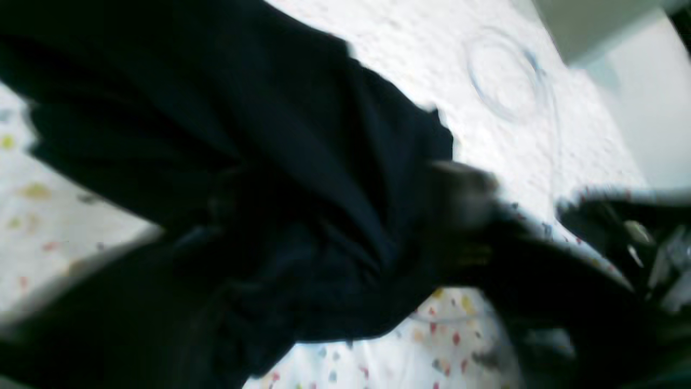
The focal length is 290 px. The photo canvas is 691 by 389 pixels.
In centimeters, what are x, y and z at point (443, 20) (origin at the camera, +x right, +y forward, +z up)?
(12.4, 39.4, 24.0)

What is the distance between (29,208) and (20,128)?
52 millimetres

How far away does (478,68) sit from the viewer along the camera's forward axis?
38.9cm

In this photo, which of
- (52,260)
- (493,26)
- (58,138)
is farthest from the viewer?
(493,26)

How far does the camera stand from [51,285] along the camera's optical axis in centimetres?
17.6

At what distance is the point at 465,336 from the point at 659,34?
2.592ft

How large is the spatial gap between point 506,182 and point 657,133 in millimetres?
391

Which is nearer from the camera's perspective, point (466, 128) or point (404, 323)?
point (404, 323)

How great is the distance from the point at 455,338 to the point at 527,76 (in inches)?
14.91

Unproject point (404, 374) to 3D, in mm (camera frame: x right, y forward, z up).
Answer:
(43, 233, -141)

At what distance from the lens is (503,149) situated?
35.9 cm

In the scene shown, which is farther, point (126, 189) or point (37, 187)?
point (37, 187)

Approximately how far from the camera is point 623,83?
1.659ft

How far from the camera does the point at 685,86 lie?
571 millimetres

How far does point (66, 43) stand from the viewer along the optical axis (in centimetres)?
15.3

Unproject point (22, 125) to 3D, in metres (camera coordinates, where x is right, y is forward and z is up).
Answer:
(-0.210, 0.183, 0.046)

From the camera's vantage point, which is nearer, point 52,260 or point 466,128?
point 52,260

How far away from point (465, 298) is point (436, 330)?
0.042 metres

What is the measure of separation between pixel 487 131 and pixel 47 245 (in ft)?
1.366

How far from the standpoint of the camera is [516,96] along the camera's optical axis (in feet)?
1.308

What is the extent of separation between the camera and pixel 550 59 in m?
0.456

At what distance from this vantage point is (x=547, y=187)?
1.202 ft

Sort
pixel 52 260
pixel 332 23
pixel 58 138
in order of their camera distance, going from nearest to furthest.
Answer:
pixel 58 138 < pixel 52 260 < pixel 332 23
